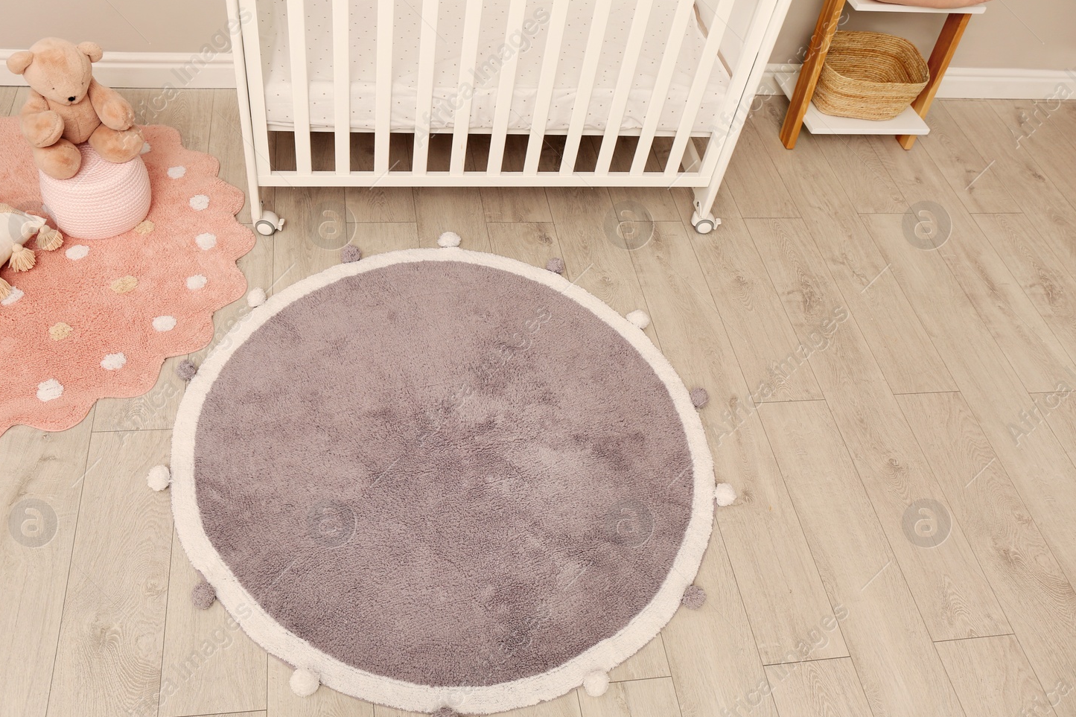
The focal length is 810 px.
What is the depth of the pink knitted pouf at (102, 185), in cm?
195.0
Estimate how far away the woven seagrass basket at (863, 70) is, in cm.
246.7
